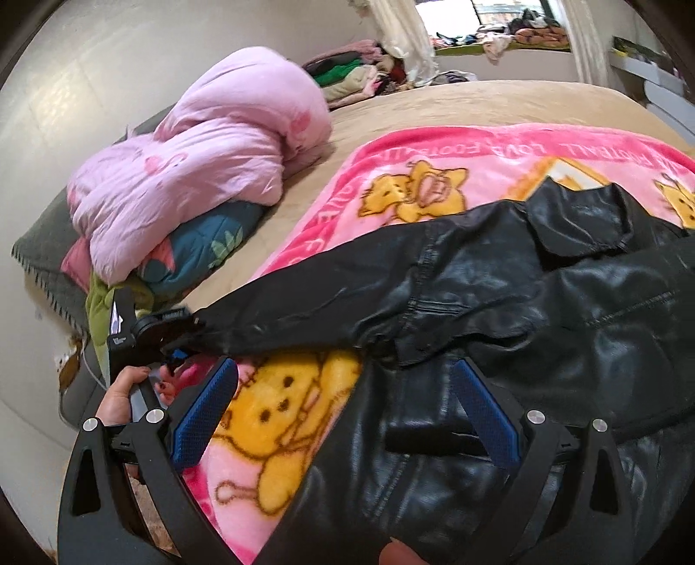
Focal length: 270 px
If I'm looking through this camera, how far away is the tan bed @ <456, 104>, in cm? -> 77.2cm
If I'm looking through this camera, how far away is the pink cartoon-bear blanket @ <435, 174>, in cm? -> 42.7cm
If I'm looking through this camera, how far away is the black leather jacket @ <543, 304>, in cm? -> 16.8cm
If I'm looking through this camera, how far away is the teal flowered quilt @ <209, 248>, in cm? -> 53.0cm
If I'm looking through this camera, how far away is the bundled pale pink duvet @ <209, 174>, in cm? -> 47.2cm
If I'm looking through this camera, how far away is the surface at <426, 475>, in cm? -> 14.1cm
